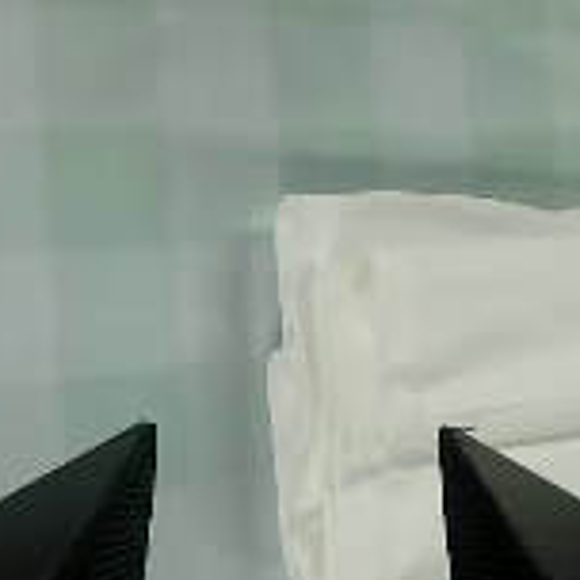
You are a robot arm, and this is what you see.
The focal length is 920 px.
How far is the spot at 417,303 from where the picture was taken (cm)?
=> Looks like 33.0 centimeters.
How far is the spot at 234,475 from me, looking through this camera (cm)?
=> 30.2 centimeters, roughly.
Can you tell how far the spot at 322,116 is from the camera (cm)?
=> Estimated at 32.1 centimeters.
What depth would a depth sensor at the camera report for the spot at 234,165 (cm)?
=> Close to 30.8 centimeters.
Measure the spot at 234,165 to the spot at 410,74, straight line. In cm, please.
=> It comes to 7.7 centimeters.
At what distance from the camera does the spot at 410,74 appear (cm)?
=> The depth is 33.5 centimeters.
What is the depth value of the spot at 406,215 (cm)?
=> It's 33.1 centimeters away.
